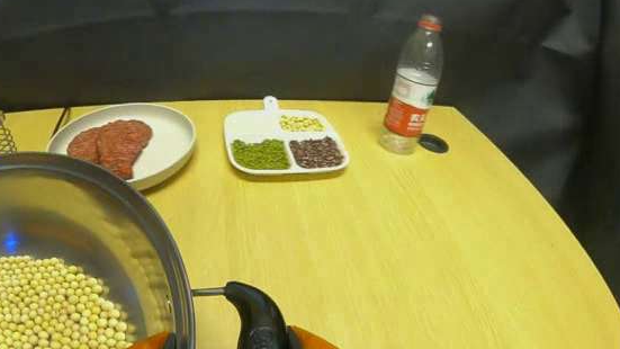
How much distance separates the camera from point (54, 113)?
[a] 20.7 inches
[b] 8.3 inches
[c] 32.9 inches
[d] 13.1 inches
a

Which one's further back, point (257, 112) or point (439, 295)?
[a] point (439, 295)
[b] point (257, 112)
b

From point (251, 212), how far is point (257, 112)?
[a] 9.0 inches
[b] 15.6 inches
a

